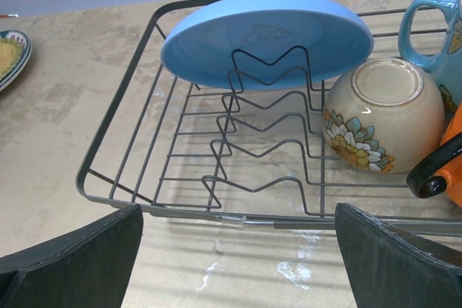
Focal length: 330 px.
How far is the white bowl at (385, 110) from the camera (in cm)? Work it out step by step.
True span ≈ 10.3 cm
Opposite edges: (383, 58), (383, 173)
Apparent span = 173 - 58 = 115 px
Distance = focal length × true span / apparent span = 330 × 10.3 / 115 = 29.6 cm
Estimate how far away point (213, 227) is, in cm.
33.7
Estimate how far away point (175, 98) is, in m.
0.46
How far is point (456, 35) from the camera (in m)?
0.27
